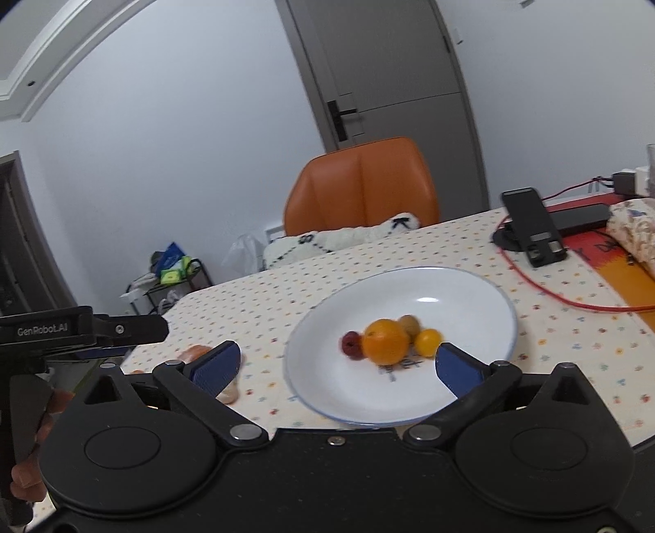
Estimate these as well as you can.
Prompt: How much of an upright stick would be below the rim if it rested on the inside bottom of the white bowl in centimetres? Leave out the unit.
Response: 3.4

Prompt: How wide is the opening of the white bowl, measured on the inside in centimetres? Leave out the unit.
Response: 19.2

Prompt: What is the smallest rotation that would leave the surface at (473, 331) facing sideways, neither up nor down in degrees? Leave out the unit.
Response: 60

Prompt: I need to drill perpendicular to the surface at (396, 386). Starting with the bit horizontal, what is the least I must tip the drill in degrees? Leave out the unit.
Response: 90

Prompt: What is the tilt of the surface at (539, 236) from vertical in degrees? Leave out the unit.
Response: 51

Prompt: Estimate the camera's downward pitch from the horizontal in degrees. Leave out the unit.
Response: 23

